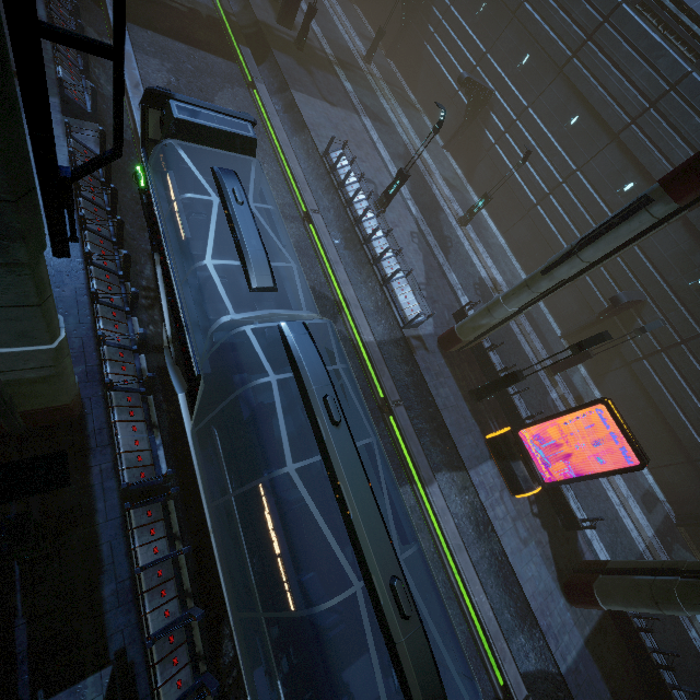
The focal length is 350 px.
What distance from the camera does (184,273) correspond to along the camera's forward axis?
25.0 ft

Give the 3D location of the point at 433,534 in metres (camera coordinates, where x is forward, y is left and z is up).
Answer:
(12.60, -3.01, -6.64)

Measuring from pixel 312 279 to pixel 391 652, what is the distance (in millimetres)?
13431

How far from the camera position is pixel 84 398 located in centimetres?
844

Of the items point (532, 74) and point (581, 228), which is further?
point (532, 74)

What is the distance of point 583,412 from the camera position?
20297 millimetres

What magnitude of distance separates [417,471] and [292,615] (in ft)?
28.8

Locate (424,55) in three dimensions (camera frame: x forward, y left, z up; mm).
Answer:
(29969, -6415, 25239)

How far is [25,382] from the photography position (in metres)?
6.02

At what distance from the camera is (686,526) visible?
19.6 meters

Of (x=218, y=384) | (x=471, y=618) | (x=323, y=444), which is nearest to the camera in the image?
(x=323, y=444)

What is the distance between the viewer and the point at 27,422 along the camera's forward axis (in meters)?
7.33

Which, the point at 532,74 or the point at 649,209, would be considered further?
the point at 532,74

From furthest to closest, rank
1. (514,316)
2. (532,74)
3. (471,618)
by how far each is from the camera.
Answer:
(532,74) → (514,316) → (471,618)

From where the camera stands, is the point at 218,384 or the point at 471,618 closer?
the point at 218,384

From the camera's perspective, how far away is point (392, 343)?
1567 centimetres

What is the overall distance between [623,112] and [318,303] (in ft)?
69.8

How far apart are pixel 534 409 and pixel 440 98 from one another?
2690 cm

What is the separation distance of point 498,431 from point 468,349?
13.9ft

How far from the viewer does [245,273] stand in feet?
23.4

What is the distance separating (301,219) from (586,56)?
67.0ft

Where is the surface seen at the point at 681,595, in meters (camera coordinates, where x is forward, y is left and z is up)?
(10.48, -9.94, -7.35)

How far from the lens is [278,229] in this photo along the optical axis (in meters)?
8.70
